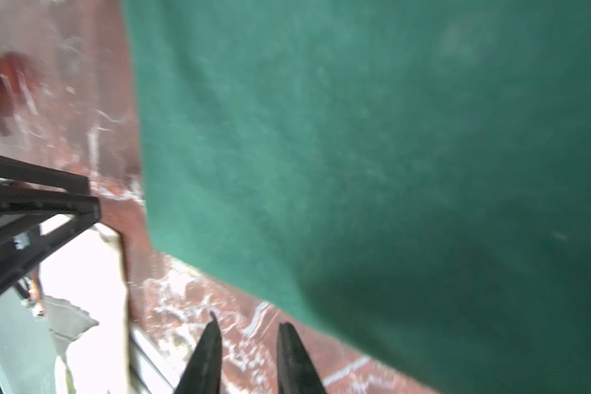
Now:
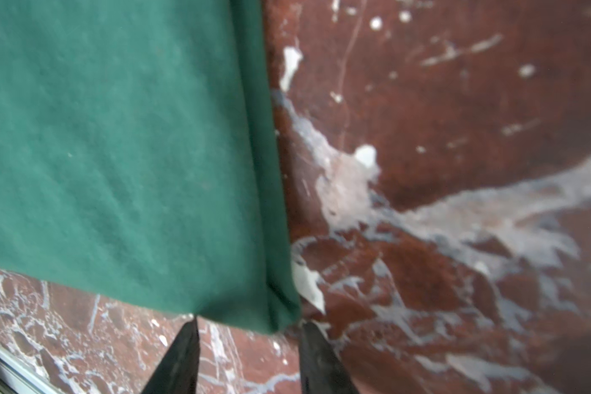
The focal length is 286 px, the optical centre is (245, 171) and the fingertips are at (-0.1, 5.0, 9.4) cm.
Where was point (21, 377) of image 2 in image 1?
[160, 373]
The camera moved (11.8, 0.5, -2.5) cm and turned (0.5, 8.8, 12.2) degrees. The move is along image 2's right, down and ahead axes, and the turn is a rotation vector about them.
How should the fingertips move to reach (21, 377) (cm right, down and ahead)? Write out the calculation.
In image 1: (160, 373)
Lens distortion: small
Without the rotation = (160, 373) rotated by (-0.5, -8.8, -12.2) degrees = (158, 406)
Disparity in x = 158 - 21 = 137 px
Pixels from centre = 158 - 245 = -87 px
Depth = (focal length × move right - pixels from centre × move ahead) / disparity = (286 × 11.8 - (-87) × (-2.5)) / 137 = (3374.8 - 217.5) / 137 = 3157.3 / 137 = 23.0 cm
Right of the camera ≈ -18.1 cm
Down from the camera ≈ 15.6 cm
Offset = (right, down, depth) - fingertips = (-18.1, 15.6, 23.0) - (-0.1, 5.0, 9.4) = (-18.0, 10.6, 13.6) cm
If I closed now, would that point be between the fingertips? no
